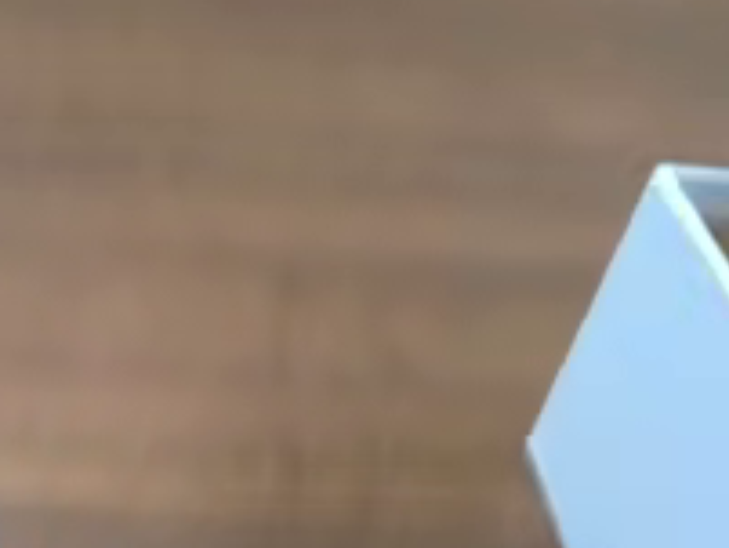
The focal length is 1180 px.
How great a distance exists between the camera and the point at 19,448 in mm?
311

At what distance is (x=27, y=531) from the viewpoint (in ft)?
0.960

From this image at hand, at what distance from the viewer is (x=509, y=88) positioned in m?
0.527

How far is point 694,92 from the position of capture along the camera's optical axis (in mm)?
566

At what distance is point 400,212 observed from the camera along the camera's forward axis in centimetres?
43.6

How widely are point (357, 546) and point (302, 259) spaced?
0.374ft

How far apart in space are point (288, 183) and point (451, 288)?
2.84 inches

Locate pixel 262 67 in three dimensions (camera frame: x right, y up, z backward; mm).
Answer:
(-44, 87, -492)

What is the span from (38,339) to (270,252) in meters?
0.091

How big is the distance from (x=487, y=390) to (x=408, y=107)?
6.25 inches

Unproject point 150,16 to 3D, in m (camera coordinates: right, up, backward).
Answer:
(-0.094, 0.113, -0.502)

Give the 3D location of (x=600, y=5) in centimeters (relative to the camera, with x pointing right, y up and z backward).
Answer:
(11.9, 13.9, -61.4)

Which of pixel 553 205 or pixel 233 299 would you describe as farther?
pixel 553 205

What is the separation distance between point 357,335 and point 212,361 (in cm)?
5.0

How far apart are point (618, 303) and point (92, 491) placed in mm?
143

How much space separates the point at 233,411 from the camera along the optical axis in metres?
0.341

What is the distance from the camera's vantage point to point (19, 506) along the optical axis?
0.297 meters

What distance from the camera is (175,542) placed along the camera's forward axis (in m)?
0.303

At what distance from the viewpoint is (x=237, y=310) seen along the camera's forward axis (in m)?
0.374
